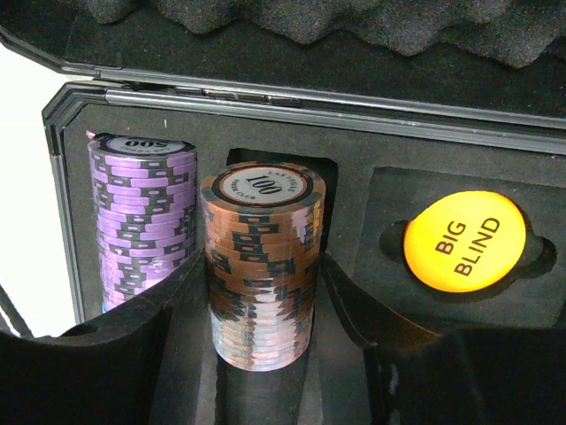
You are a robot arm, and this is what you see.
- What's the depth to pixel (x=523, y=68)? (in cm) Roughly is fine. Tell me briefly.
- 12 cm from the camera.
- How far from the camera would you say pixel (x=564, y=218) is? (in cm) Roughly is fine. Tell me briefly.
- Close to 15 cm.
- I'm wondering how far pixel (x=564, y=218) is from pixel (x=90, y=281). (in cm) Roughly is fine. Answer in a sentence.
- They're about 19 cm apart.
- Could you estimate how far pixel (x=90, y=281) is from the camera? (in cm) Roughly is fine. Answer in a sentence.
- The depth is 17 cm.
